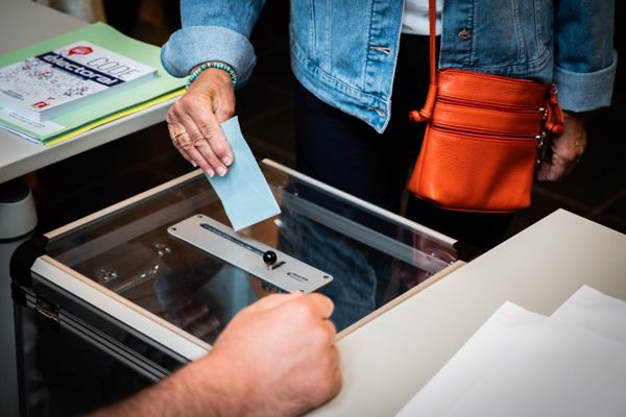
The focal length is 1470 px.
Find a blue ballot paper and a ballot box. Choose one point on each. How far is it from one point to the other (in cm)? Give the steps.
Blue ballot paper: pixel (243, 184), depth ≈ 190.8 cm
Ballot box: pixel (196, 281), depth ≈ 190.7 cm
Gap in the image plane ≈ 14.2 cm
Depth gap = 190.8 - 190.7 = 0.1 cm
Total distance = √(gap in the image plane² + depth gap²) = √(14.2² + 0.1²) = 14.2 cm
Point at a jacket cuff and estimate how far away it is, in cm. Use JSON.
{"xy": [207, 50], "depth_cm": 207.4}
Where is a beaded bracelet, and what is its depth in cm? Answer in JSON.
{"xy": [212, 66], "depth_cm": 206.7}
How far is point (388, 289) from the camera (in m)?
1.906
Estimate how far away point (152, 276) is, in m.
1.916
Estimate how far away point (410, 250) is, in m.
2.000
